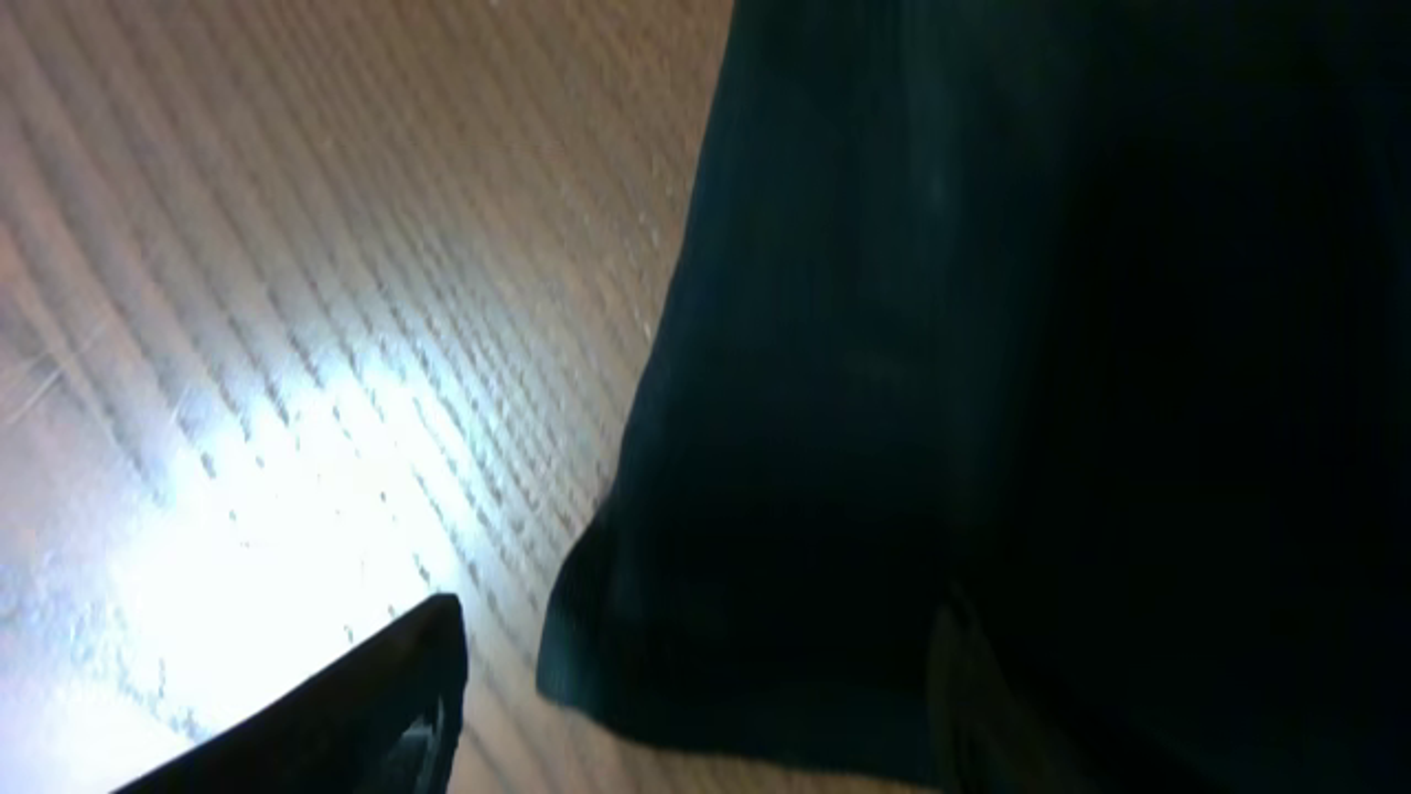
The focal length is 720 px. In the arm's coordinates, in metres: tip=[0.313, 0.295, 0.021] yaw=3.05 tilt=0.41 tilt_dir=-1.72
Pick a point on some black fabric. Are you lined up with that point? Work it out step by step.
Black fabric: pixel (1026, 376)
Where the gripper would land: (695, 594)
Error right in the picture ≈ 0.057 m
Error up in the picture ≈ 0.037 m
Picture right, in the arm's axes = (cos(yaw), sin(yaw)) = (cos(3.05), sin(3.05)) = (-0.996, 0.091)
Picture up, in the arm's axes = (-sin(yaw), cos(yaw)) = (-0.091, -0.996)
Move = error right · picture right + error up · picture up = 0.057 · (-0.996, 0.091) + 0.037 · (-0.091, -0.996) = (-0.060, -0.032) m
Goal = tip + move = (0.313, 0.295) + (-0.060, -0.032) = (0.253, 0.263) m
Distance to move = √((-0.060)² + (-0.032)²) = 0.068 m
Lined up (within 0.02 m)? 0.068 ≥ 0.02, so no
